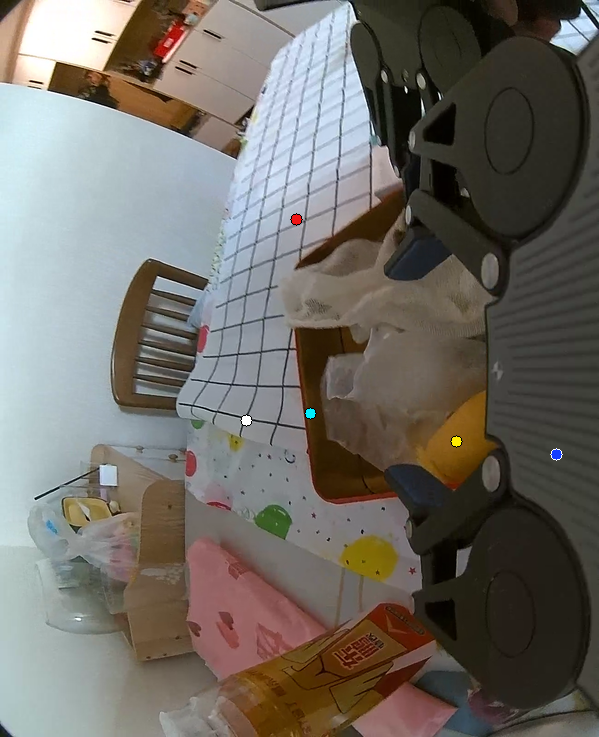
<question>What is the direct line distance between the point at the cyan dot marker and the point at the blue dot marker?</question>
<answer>Approximately 7.9 inches</answer>
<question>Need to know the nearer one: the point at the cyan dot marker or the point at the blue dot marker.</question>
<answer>The point at the blue dot marker</answer>
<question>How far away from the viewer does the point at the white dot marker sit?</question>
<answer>Approximately 14.6 inches</answer>
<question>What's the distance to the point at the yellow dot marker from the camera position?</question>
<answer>Approximately 6.4 inches</answer>
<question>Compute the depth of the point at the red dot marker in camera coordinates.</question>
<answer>Approximately 15.4 inches</answer>
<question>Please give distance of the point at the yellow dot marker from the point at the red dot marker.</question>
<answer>Approximately 13.0 inches</answer>
